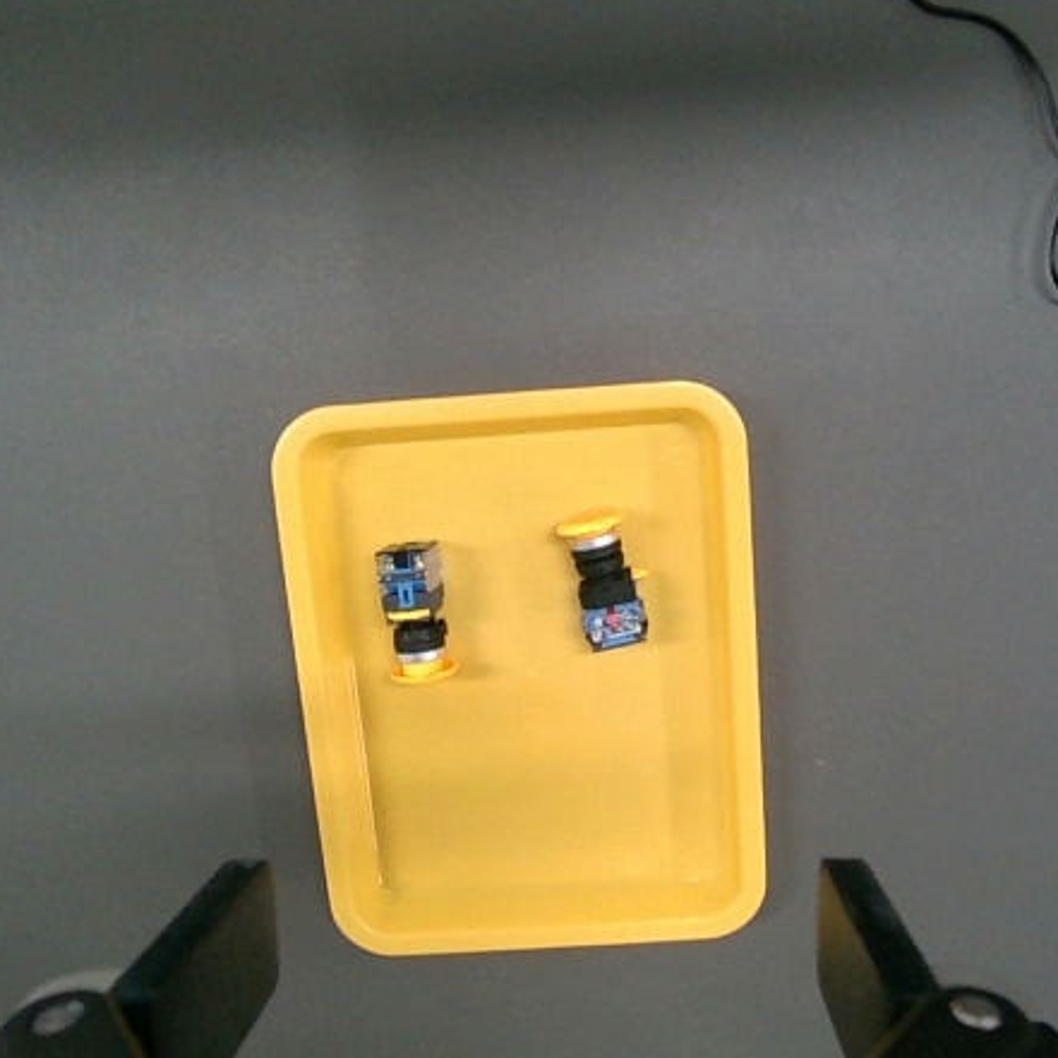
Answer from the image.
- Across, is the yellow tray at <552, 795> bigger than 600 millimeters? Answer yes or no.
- no
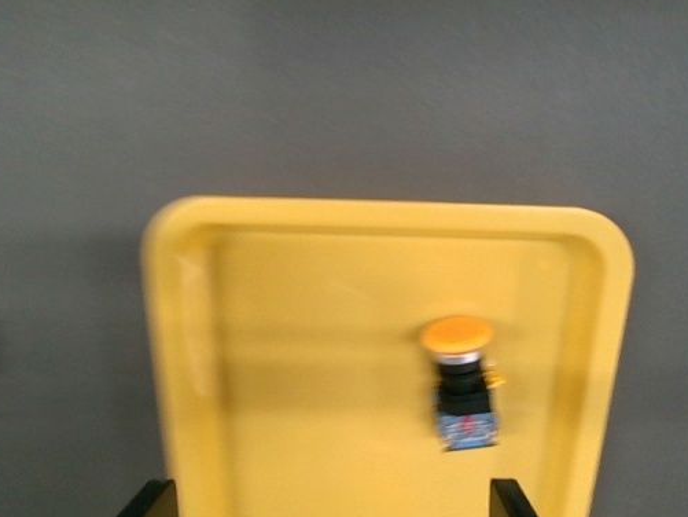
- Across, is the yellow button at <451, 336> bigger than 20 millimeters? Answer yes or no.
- yes
